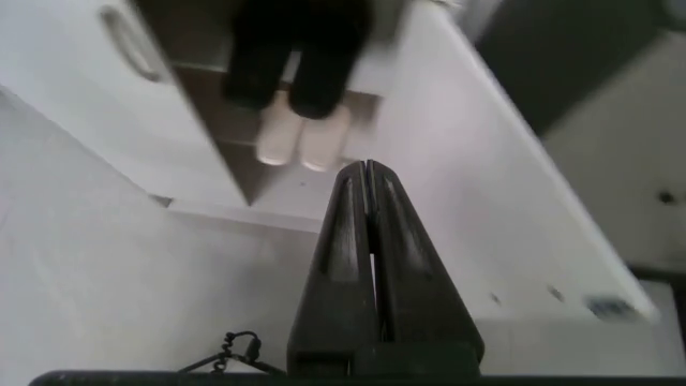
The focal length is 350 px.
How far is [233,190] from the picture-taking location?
2.770 feet

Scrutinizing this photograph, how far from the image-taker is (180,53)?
0.522 m

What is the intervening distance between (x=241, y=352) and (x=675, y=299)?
50.12 inches

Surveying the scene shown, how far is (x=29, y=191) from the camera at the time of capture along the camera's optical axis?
1036 millimetres

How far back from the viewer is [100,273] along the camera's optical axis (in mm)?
959

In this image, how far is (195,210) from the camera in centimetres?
101.1

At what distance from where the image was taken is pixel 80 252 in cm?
97.6

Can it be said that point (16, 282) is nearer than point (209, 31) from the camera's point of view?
No

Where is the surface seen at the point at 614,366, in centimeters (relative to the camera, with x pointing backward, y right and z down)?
(-97.0, 78.2, 50.0)

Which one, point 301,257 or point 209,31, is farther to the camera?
point 301,257

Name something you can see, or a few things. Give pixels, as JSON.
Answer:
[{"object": "open door", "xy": [504, 204]}]

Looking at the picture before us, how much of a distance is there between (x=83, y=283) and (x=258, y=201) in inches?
21.64

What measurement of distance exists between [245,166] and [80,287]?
22.74 inches

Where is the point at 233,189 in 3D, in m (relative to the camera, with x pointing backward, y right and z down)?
(-0.838, -0.255, -0.002)

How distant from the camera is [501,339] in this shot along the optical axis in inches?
37.93

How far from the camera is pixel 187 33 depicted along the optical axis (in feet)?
1.768

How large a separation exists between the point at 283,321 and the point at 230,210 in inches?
13.42
